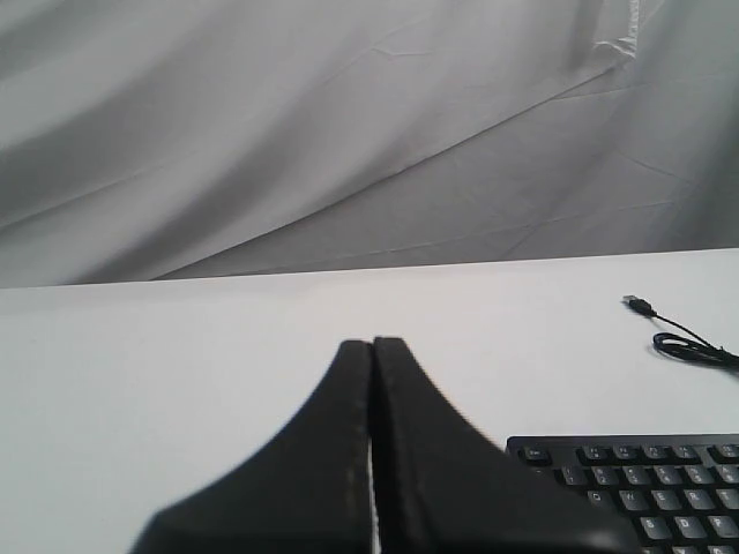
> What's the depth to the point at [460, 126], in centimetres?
68.9
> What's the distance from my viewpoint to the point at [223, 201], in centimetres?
73.3
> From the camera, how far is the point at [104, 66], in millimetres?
660
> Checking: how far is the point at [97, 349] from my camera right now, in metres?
0.449
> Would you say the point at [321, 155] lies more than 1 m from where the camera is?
no
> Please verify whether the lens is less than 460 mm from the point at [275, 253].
no
